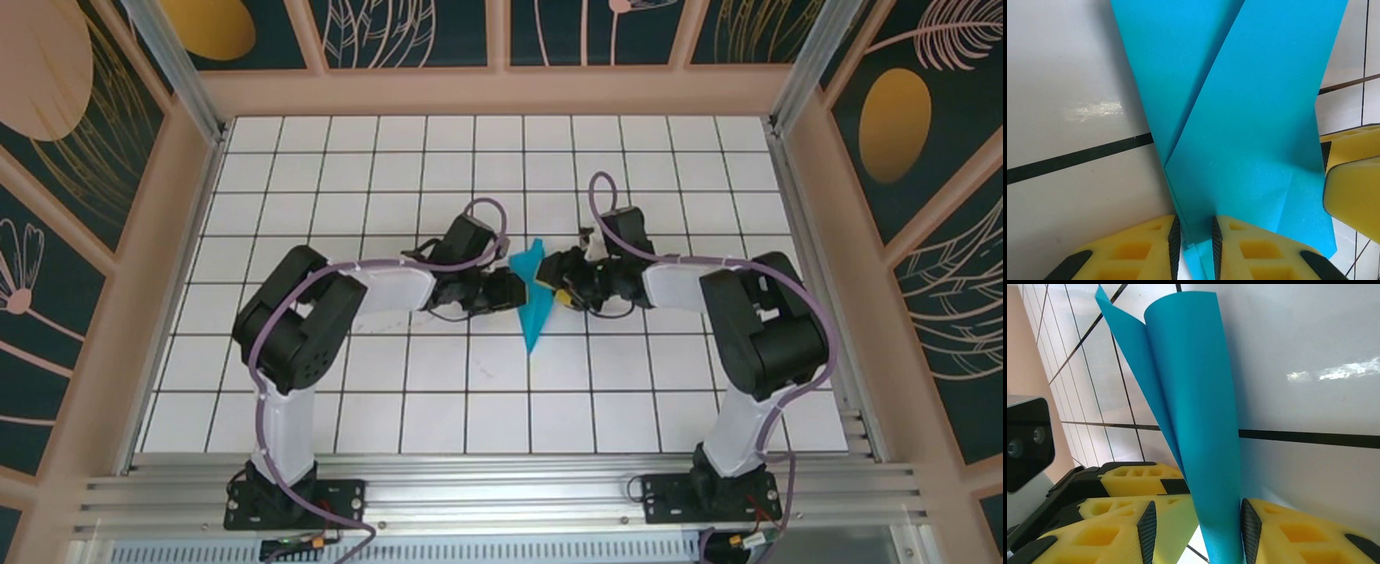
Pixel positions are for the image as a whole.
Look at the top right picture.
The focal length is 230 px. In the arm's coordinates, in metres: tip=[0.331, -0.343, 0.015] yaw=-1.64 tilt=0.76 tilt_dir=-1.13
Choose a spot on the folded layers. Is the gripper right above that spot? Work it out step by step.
Folded layers: pixel (1252, 117)
Where the gripper would land: (1194, 224)
Gap right in the image ≈ 0.026 m
Gap up in the image ≈ 0.044 m
Image right, in the arm's axes = (cos(yaw), sin(yaw)) = (cos(-1.64), sin(-1.64)) = (-0.069, -0.998)
Image up, in the arm's axes = (-sin(yaw), cos(yaw)) = (0.998, -0.069)
Move = gap right × image right + gap up × image up = 0.026 × (-0.069, -0.998) + 0.044 × (0.998, -0.069) = (0.042, -0.029) m
Goal = tip + move = (0.331, -0.343) + (0.042, -0.029) = (0.373, -0.372) m
Distance to move = √(0.042² + (-0.029)²) = 0.051 m
Lined up (within 0.02 m)? 0.051 ≥ 0.02, so no
